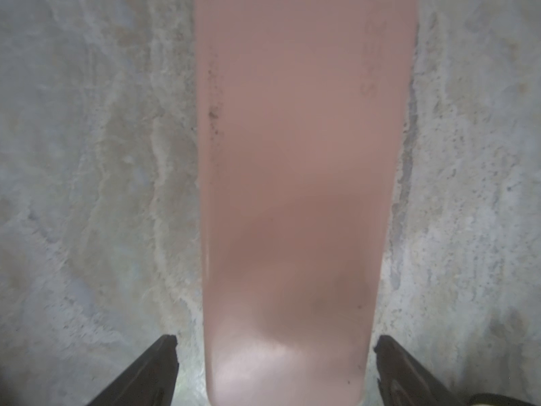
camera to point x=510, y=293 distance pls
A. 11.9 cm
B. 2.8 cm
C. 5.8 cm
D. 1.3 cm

A. 11.9 cm

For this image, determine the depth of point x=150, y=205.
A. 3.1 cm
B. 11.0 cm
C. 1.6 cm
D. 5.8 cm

B. 11.0 cm

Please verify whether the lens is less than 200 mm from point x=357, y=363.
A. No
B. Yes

B. Yes

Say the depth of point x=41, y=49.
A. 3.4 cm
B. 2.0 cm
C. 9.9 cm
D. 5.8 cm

C. 9.9 cm

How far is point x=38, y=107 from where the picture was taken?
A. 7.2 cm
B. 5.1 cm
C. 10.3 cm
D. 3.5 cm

C. 10.3 cm

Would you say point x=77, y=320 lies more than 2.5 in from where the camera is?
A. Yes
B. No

A. Yes

